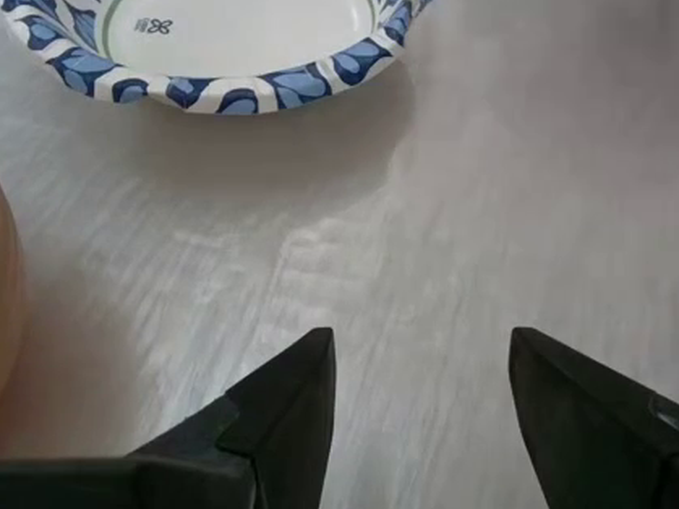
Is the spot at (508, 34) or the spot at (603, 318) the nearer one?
spot at (603, 318)
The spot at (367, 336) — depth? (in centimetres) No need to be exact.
20
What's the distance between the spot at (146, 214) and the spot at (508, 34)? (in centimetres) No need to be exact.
22
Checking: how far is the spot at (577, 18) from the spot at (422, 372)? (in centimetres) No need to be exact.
24
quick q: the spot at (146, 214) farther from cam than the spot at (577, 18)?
no
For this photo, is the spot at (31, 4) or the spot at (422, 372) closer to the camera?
spot at (422, 372)
